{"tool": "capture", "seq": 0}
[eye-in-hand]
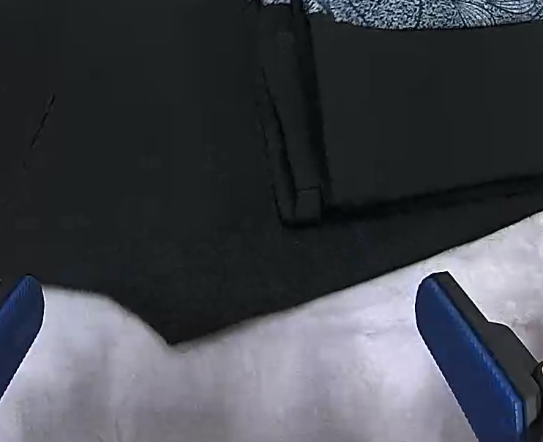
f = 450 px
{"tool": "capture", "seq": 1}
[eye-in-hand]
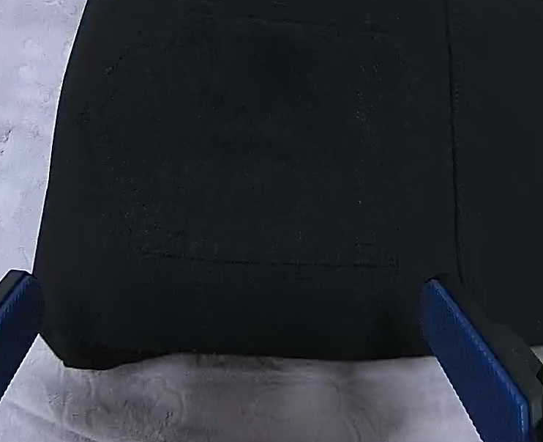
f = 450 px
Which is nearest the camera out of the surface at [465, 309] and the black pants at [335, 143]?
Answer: surface at [465, 309]
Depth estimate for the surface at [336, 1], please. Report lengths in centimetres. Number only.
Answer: 15.6
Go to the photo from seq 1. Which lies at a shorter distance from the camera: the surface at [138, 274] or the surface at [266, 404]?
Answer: surface at [138, 274]
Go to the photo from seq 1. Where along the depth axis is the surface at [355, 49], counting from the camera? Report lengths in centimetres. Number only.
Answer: 15.8
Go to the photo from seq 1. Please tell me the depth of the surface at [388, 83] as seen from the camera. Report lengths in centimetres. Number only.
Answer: 16.0
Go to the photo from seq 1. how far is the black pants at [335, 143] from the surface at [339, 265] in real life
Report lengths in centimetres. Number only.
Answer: 4.3
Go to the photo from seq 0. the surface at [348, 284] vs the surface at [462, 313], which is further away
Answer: surface at [348, 284]
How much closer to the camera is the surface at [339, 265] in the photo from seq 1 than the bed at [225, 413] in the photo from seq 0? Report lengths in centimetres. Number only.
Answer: 3.0
